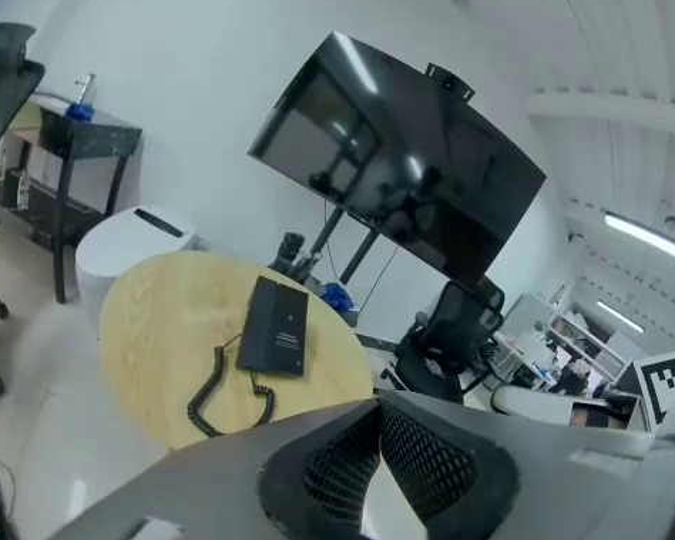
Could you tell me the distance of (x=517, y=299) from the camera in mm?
2395

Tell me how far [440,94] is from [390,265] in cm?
113.4

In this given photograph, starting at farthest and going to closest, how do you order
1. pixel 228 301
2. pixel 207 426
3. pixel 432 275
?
1. pixel 432 275
2. pixel 228 301
3. pixel 207 426

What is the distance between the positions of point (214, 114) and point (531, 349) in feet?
10.540

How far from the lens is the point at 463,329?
1.260 m

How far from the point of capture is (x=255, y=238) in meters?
1.224

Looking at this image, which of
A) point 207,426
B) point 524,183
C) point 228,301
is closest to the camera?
point 207,426

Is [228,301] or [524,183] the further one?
[524,183]

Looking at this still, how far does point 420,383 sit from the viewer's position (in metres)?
0.972

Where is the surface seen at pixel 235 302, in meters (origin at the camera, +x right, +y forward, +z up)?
(-0.225, 0.458, -0.070)

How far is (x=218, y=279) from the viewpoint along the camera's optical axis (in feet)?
1.622

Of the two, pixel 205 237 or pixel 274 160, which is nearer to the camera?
pixel 274 160

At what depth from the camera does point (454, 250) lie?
0.826 metres

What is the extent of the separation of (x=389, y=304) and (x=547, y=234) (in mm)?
2387

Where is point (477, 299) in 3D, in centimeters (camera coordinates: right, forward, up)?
(95.0, 126.2, -20.1)

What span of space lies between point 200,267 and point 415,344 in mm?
1297

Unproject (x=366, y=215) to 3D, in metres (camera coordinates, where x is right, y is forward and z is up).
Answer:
(0.116, 0.860, 0.223)

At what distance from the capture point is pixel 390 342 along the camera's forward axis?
1.967 metres

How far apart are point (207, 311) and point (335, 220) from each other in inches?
28.39

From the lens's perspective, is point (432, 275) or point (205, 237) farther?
point (432, 275)

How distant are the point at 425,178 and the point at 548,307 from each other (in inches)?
108.12

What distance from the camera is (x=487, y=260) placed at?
0.802 meters

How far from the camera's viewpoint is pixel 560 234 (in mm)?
2079
